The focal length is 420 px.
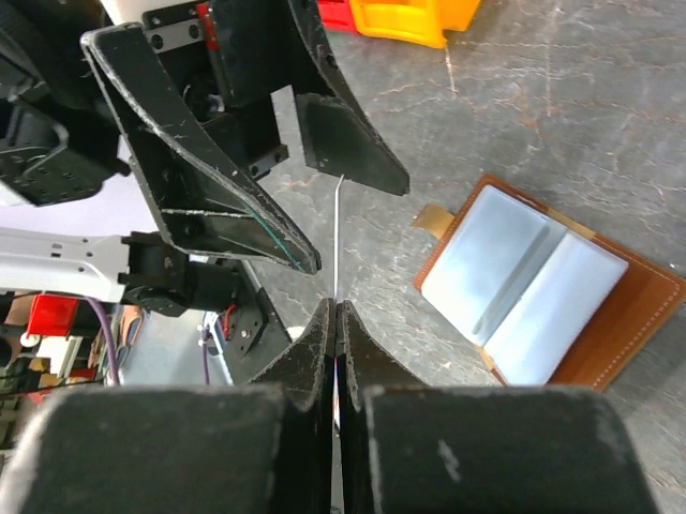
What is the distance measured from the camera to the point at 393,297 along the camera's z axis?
0.360 metres

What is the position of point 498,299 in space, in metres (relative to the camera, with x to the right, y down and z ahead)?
(0.103, 0.027, 0.273)

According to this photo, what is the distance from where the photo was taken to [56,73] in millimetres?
211

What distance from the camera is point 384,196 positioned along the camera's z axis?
392mm

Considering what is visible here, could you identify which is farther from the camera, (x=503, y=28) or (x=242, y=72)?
(x=503, y=28)

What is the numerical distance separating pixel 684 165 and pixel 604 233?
0.167 feet

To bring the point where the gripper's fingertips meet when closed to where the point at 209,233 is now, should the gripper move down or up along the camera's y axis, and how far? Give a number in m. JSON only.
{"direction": "up", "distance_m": 0.030}

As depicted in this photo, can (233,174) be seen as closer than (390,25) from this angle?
Yes

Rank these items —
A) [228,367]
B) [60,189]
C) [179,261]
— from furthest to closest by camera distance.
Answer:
1. [228,367]
2. [179,261]
3. [60,189]

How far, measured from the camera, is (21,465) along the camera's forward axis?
30 millimetres

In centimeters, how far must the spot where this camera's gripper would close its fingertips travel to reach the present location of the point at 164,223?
10.2

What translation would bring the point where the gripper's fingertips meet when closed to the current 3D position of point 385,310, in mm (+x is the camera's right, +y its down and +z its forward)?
(40, 27, 215)

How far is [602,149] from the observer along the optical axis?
0.255 meters

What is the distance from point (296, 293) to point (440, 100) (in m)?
0.247

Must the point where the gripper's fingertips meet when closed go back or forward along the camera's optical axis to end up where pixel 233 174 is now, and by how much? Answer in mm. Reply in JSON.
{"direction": "forward", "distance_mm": 25}

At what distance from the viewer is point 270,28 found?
0.218 metres

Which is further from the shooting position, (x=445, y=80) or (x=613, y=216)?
(x=445, y=80)

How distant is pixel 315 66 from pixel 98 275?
346 millimetres

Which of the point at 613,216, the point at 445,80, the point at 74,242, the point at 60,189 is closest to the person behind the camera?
the point at 613,216

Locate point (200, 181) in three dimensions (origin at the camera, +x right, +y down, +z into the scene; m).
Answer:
(-0.064, -0.035, 0.190)

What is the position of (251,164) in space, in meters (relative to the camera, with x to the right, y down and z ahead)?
(-0.052, -0.055, 0.244)

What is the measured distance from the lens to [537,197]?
0.281 m

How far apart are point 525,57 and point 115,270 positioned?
433 mm

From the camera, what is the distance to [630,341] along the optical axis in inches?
8.80

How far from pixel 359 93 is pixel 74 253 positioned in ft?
1.125

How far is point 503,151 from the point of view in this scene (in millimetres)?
306

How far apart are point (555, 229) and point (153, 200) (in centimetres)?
22.5
